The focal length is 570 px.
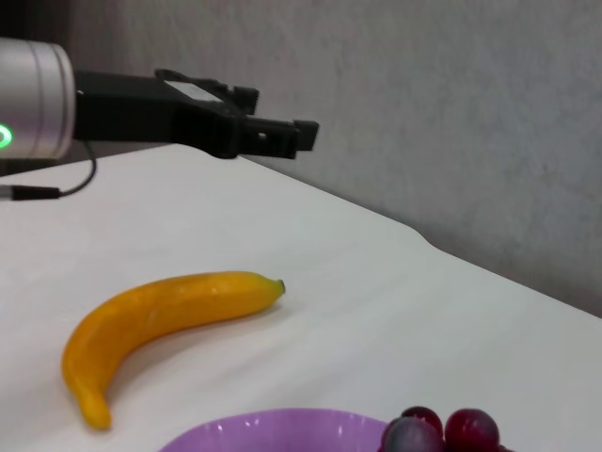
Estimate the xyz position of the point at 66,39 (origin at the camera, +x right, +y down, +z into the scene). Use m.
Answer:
(-0.446, -0.349, 1.065)

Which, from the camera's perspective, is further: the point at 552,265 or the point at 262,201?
the point at 262,201

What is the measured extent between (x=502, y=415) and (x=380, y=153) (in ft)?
1.19

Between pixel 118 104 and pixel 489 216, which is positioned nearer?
pixel 118 104

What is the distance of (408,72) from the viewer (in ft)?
2.05

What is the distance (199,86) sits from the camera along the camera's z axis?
375 millimetres

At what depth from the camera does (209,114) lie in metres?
0.33

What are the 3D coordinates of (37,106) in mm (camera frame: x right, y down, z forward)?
(-125, -56, 266)

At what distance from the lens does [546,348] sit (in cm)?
46.8

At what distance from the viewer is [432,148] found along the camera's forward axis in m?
0.63

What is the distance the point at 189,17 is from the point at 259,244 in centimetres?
40.9

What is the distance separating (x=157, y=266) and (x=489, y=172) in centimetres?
34.8

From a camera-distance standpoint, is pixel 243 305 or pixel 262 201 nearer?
pixel 243 305

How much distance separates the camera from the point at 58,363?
0.40 m

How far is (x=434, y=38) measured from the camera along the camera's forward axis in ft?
1.95

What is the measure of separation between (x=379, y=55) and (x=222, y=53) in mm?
257

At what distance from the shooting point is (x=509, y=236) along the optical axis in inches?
23.62
